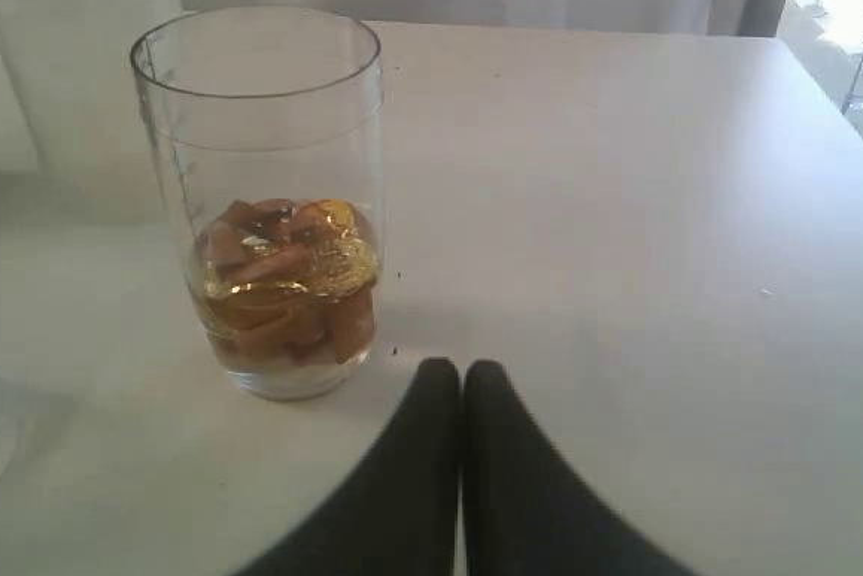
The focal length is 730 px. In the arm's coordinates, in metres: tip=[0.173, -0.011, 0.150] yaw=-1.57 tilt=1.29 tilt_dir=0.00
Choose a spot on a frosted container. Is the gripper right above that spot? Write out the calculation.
Frosted container: at (75, 2)
Where the gripper would land: below the picture
Error right in the picture ≈ -0.182 m
Error up in the picture ≈ 0.279 m
Picture right, in the arm's axes = (cos(yaw), sin(yaw)) = (cos(-1.57), sin(-1.57)) = (0.001, -1.000)
Picture up, in the arm's axes = (-sin(yaw), cos(yaw)) = (1.000, 0.001)
Move = error right × picture right + error up × picture up = -0.182 × (0.001, -1.000) + 0.279 × (1.000, 0.001) = (0.279, 0.182) m
New position = tip + move = (0.173, -0.011) + (0.279, 0.182) = (0.452, 0.171) m
Length of the move = √(0.279² + 0.182²) = 0.333 m
Lined up (within 0.02 m)? 0.333 ≥ 0.02, so no
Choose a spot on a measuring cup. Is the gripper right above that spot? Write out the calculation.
Measuring cup: at (272, 203)
Where the gripper would land: below the picture
Error right in the picture ≈ -0.066 m
Error up in the picture ≈ 0.143 m
Picture right, in the arm's axes = (cos(yaw), sin(yaw)) = (cos(-1.57), sin(-1.57)) = (0.001, -1.000)
Picture up, in the arm's axes = (-sin(yaw), cos(yaw)) = (1.000, 0.001)
Move = error right × picture right + error up × picture up = -0.066 × (0.001, -1.000) + 0.143 × (1.000, 0.001) = (0.143, 0.066) m
New position = tip + move = (0.173, -0.011) + (0.143, 0.066) = (0.316, 0.055) m
Length of the move = √(0.143² + 0.066²) = 0.157 m
Lined up (within 0.02 m)? 0.157 ≥ 0.02, so no
